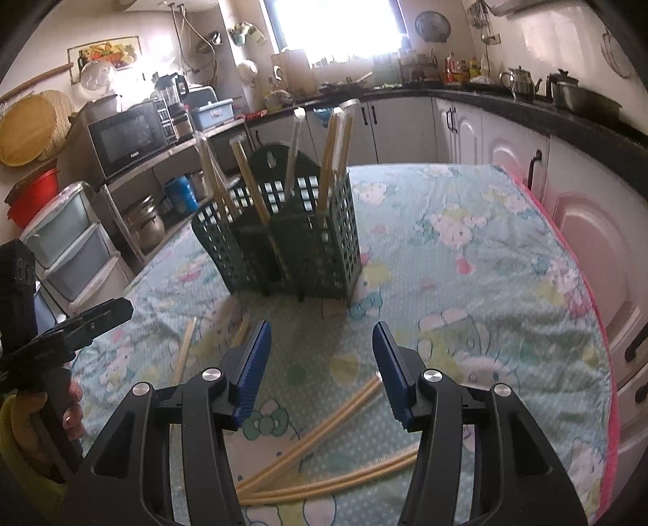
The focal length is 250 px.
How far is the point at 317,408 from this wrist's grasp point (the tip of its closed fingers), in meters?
0.097

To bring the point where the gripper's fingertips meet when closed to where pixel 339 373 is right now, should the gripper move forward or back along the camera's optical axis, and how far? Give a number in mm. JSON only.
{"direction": "forward", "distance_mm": 74}

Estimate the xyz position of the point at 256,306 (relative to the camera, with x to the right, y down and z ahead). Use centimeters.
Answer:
(-8.0, 4.9, 29.5)

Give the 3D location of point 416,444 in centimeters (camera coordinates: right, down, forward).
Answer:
(6.9, 13.0, 13.6)

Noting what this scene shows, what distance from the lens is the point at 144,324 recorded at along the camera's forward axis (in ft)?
1.029

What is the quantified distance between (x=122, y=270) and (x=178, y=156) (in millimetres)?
1004

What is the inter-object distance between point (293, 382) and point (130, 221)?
40.38 inches

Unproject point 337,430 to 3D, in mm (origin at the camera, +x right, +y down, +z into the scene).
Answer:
(12, 128, 162)

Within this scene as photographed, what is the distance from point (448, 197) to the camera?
39.2cm

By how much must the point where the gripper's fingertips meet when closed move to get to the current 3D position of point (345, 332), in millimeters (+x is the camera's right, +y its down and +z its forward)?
(22, 29, 107)

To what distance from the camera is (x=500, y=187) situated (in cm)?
38.9

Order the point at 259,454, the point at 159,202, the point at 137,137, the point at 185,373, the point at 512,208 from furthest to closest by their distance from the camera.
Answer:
the point at 159,202, the point at 137,137, the point at 512,208, the point at 185,373, the point at 259,454

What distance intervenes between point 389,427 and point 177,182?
1.274 m

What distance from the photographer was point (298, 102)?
5.758 feet

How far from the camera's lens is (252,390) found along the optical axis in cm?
7.8

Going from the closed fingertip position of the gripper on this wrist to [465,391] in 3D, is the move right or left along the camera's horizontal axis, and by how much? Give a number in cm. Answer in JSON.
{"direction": "right", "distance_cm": 4.7}

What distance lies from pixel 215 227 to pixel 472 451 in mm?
320

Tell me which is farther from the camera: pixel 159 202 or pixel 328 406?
pixel 159 202

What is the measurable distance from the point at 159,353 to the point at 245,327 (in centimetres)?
13.5

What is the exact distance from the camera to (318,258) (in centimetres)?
24.1

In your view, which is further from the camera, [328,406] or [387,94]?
[387,94]

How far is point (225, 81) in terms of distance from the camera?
1.506 metres

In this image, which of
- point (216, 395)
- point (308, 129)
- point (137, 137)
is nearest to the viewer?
point (216, 395)

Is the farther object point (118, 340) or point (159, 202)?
point (159, 202)

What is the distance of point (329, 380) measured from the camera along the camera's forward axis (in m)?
0.200

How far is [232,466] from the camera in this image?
0.483 feet

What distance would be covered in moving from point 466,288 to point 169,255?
55.1 centimetres
